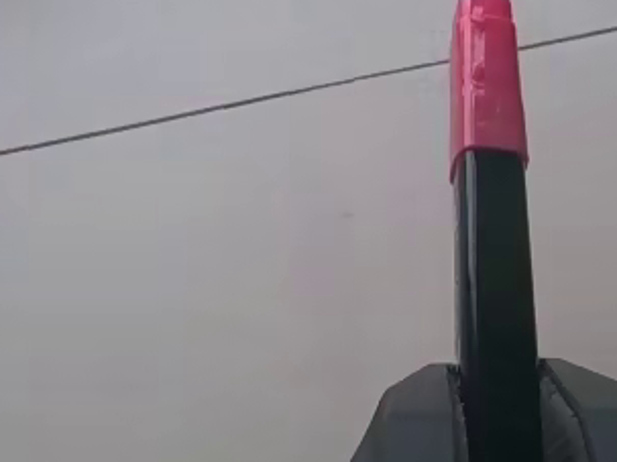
From where the picture was taken, pixel (477, 37) is about 11.6 cm away.
The Euclidean distance from pixel (542, 379) to the black marker at (493, 302) measures 1.1 cm.
As far as I can tell, the black marker at (493, 302) is 8.9 cm from the camera.
The picture puts pixel (259, 98) at a depth of 20.6 cm.
As far as I can tell, pixel (542, 379) is 8.3 cm from the camera.
From the lens, pixel (493, 174) is about 9.8 cm away.
Measured from the camera, pixel (485, 210) is 9.5 cm away.
